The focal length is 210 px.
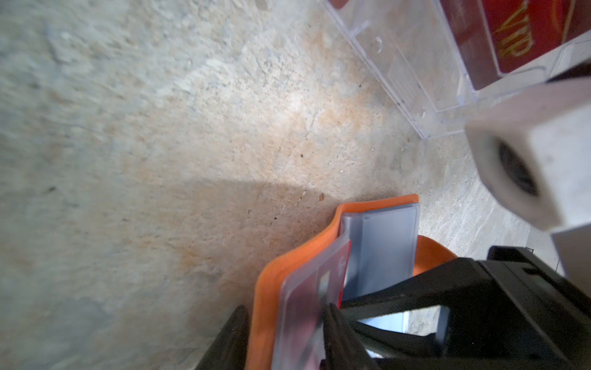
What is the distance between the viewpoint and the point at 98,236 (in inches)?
2.54

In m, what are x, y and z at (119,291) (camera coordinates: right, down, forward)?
(-0.056, 0.030, 0.070)

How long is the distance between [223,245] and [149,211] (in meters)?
0.030

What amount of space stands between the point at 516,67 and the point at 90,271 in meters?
0.217

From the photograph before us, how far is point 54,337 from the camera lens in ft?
0.205

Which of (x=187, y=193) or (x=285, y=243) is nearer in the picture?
(x=187, y=193)

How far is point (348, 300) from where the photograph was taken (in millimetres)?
115

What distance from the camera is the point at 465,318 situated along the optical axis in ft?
0.319

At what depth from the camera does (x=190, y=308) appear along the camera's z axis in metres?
0.083

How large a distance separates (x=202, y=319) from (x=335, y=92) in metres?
0.116

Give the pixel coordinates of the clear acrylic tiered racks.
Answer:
(412,80)

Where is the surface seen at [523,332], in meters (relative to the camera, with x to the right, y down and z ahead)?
(0.087, 0.045, 0.074)

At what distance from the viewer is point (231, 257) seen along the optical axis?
8.9cm

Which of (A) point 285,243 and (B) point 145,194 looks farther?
(A) point 285,243

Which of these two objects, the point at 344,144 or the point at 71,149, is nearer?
the point at 71,149

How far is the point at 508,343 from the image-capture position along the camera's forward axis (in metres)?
0.082

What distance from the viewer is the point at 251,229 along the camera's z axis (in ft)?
0.302

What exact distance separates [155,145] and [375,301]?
4.63 inches
